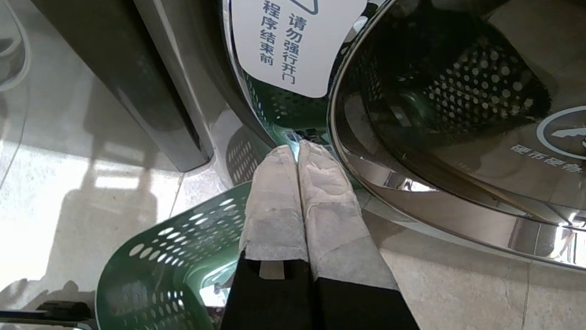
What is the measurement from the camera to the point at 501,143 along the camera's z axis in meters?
0.238

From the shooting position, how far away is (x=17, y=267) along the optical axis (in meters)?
0.689

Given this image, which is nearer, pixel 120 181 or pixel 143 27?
pixel 143 27

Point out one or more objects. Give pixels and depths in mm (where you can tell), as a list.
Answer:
- warning sticker (292, 24)
- basket (158, 292): 542 mm

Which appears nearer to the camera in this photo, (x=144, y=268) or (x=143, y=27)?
(x=143, y=27)

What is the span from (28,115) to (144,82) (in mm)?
259

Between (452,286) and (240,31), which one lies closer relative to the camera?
(240,31)

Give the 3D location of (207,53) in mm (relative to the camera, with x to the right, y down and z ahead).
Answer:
(-55, -72, 254)

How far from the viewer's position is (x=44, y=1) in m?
0.284

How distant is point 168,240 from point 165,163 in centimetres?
24.9

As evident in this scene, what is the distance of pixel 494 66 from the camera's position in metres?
0.190

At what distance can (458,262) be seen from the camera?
751 mm

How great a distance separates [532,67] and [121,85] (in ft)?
1.230

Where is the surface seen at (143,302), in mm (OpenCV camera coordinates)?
(-190, 174, 487)

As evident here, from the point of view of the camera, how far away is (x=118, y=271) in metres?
0.422

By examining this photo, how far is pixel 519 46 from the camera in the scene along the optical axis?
0.175m

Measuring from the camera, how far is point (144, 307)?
1.614ft

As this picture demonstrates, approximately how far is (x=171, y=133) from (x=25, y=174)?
389 mm
